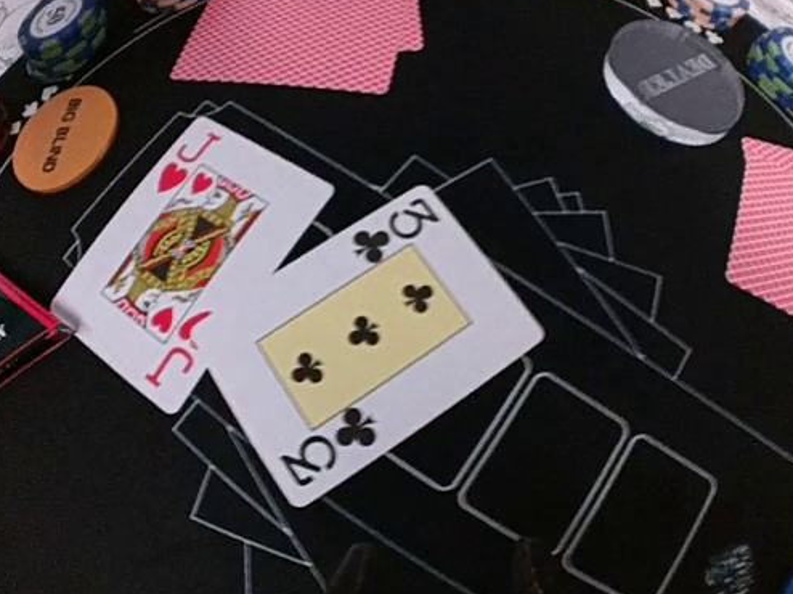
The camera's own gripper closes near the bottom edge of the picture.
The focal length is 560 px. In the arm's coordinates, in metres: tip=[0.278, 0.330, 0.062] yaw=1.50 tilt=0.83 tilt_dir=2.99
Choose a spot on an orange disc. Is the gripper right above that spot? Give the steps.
Orange disc: pixel (63, 142)
Where the gripper would land: (430, 545)
Error right in the picture ~ -0.141 m
Error up in the picture ~ 0.131 m
Picture right, in the arm's axes = (cos(yaw), sin(yaw)) = (cos(1.50), sin(1.50)) = (0.071, 0.997)
Picture up, in the arm's axes = (-sin(yaw), cos(yaw)) = (-0.997, 0.071)
Move = error right * picture right + error up * picture up = -0.141 * (0.071, 0.997) + 0.131 * (-0.997, 0.071) = (-0.141, -0.131) m
Target = tip + move = (0.278, 0.330) + (-0.141, -0.131) = (0.137, 0.199) m
Length of the move = sqrt((-0.141)**2 + (-0.131)**2) = 0.192 m
Lined up (within 0.02 m)? 0.192 >= 0.02, so no
